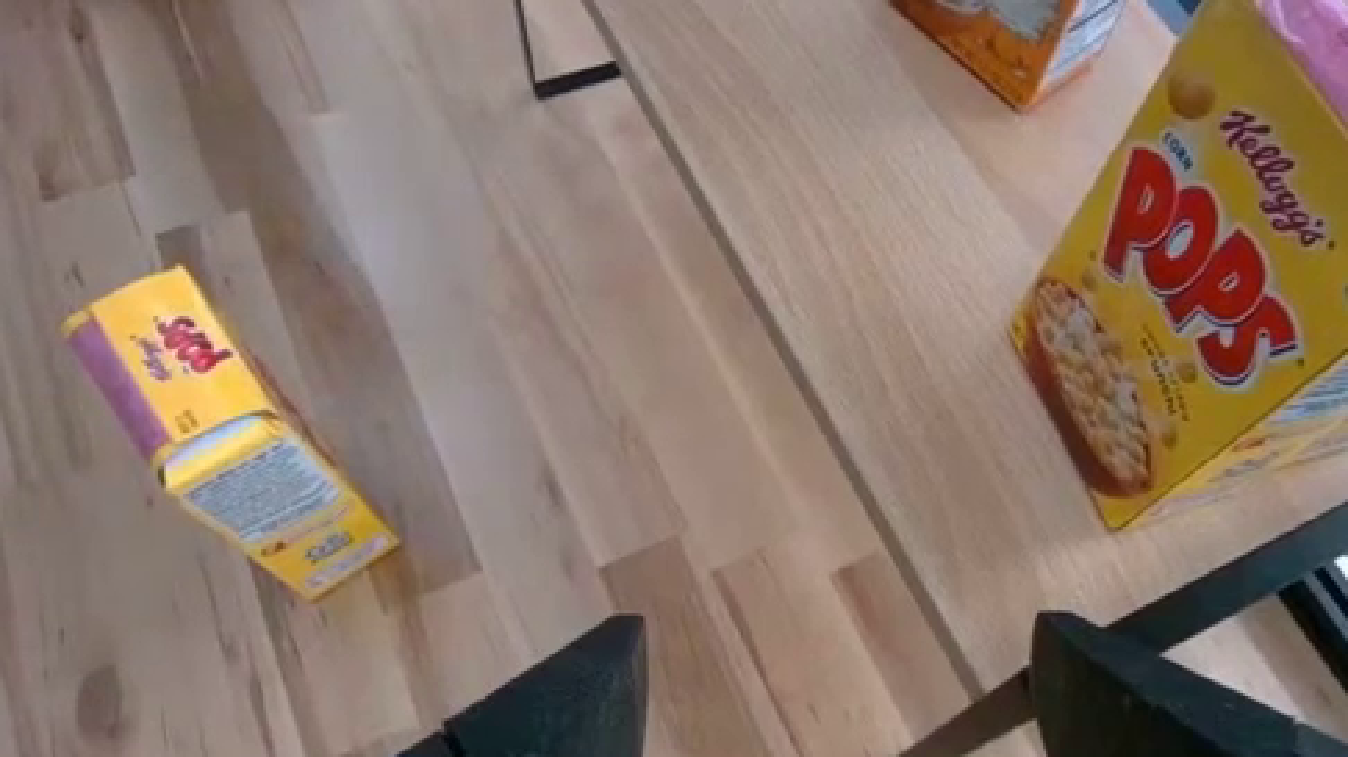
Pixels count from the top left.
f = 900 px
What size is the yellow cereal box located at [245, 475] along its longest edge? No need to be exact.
It comes to about 5 in.
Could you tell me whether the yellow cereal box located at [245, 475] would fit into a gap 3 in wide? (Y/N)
Y
